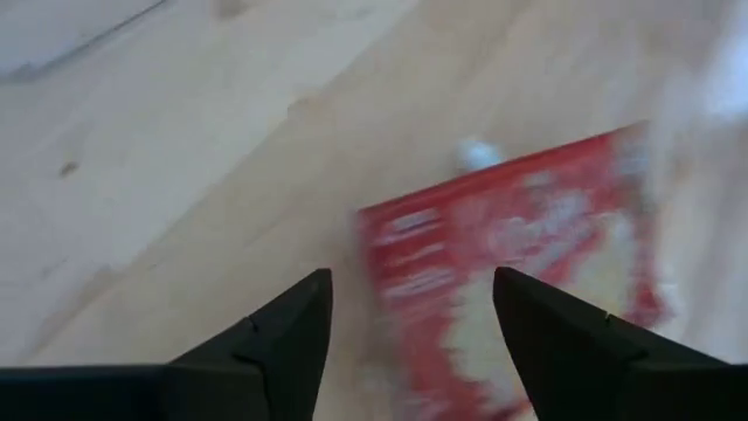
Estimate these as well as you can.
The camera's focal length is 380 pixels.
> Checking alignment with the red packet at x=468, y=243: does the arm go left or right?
Right, no doubt.
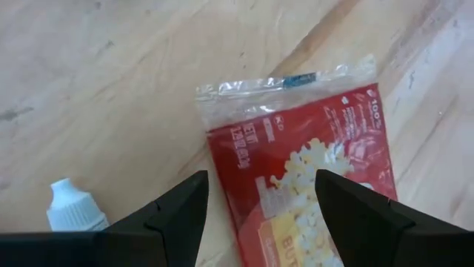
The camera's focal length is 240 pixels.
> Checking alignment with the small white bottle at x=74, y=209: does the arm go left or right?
Left, no doubt.
